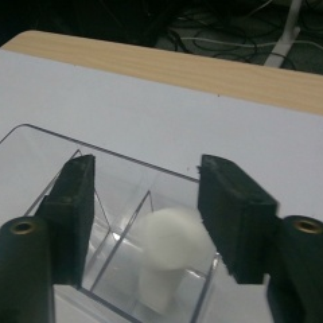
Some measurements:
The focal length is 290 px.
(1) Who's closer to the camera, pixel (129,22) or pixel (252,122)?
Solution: Pixel (252,122).
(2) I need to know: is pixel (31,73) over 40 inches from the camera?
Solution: No.
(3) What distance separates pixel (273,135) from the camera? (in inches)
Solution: ~11.1 inches.
